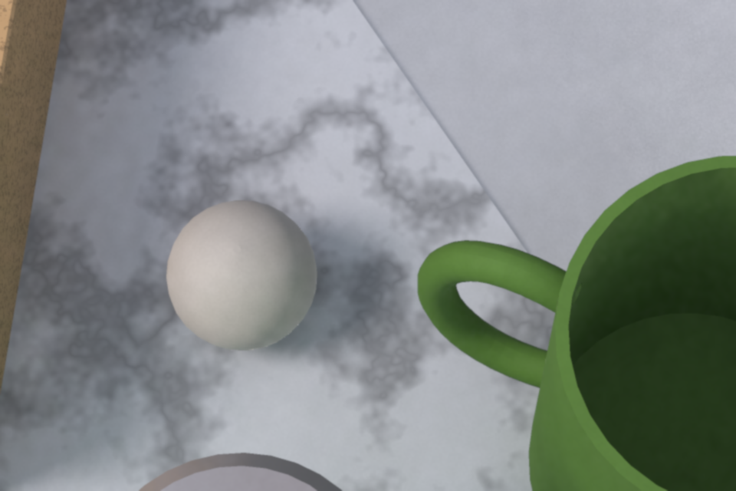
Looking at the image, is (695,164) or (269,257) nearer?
(695,164)

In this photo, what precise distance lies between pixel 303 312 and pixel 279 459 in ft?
0.383

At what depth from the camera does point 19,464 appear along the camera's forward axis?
2.009ft

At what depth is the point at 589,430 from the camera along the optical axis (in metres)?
0.501

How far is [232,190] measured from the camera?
0.639 meters

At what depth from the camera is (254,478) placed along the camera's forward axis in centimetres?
48.5

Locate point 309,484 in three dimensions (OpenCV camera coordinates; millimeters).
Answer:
(-13, 51, 484)

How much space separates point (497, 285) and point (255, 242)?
8.4cm

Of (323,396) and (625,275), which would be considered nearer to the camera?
(625,275)

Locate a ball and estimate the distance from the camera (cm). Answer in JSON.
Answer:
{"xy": [241, 275], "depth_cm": 58.9}

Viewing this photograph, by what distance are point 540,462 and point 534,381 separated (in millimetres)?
23

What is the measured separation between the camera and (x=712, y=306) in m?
0.614

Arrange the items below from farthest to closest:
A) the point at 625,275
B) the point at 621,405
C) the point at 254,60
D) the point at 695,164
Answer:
1. the point at 254,60
2. the point at 621,405
3. the point at 625,275
4. the point at 695,164

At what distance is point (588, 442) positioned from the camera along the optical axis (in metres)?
0.503

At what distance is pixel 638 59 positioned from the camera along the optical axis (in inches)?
25.70

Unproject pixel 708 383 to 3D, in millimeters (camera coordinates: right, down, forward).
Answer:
(92, 37, 614)

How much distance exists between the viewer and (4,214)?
601 millimetres

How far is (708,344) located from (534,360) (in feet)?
0.188
